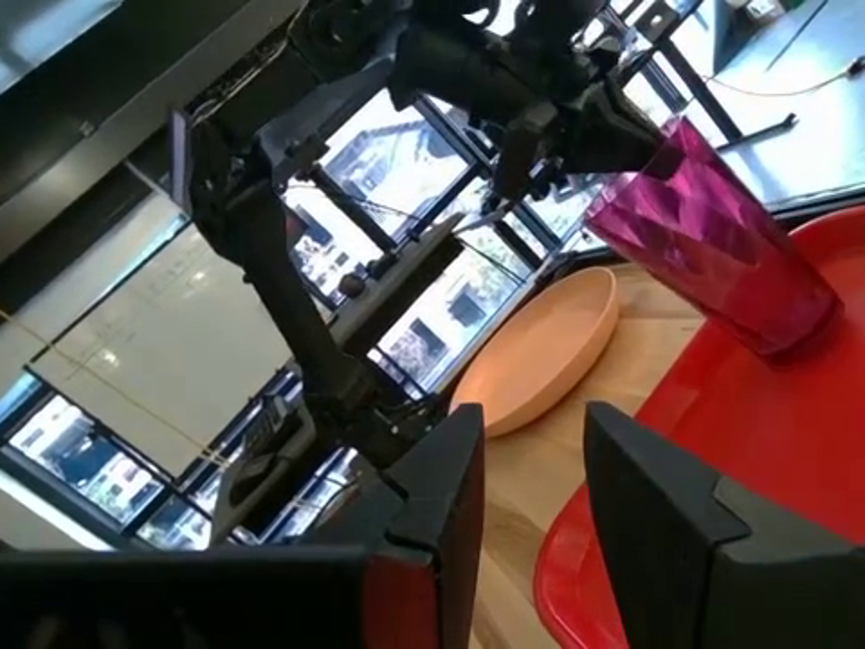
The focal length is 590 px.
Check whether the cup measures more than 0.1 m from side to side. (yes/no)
No
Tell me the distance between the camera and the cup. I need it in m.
0.336 m
